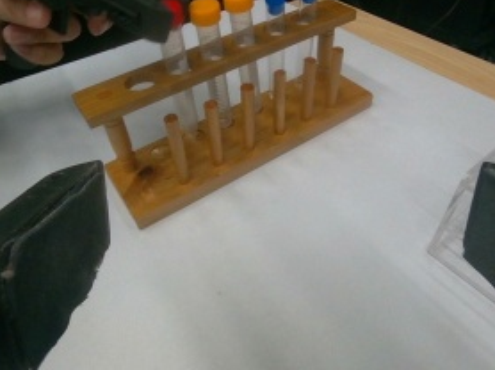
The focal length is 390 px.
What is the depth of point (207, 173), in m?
0.298
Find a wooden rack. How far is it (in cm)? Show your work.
Pixel: (164, 173)
Endpoints: (115, 157), (342, 53)
Size in the image = sqrt((342 - 115)^2 + (157 - 53)^2) = 250 px
True size: about 19.6 cm
Depth = focal length * true size / size in the image = 390 * 19.6 / 250 = 30.6 cm
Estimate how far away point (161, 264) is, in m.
0.259
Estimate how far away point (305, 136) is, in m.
0.334
